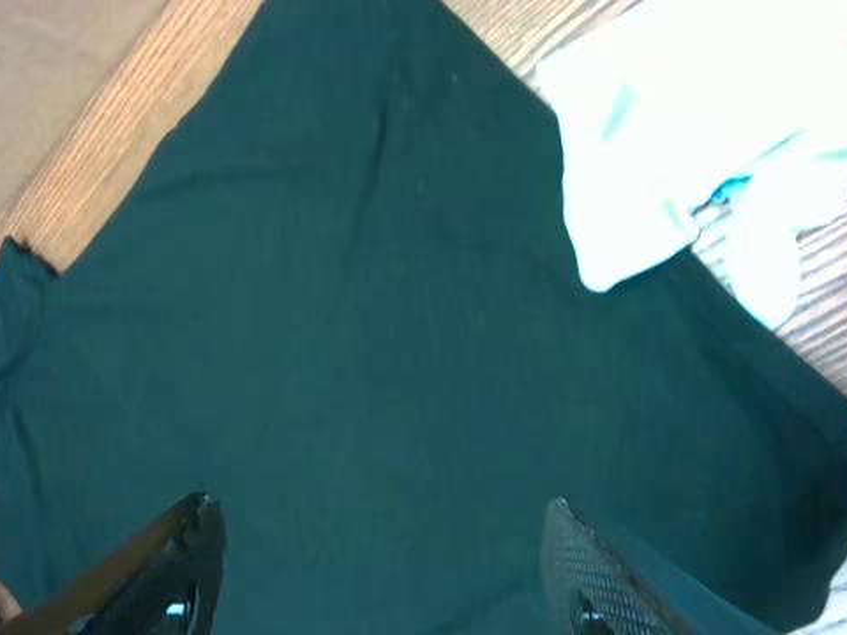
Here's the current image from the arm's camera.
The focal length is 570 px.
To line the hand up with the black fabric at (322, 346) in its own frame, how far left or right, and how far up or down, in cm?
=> Left: 4.2 cm, then down: 10.8 cm
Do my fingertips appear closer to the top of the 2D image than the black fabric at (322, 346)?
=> No
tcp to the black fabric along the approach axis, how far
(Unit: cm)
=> Approx. 27.0 cm
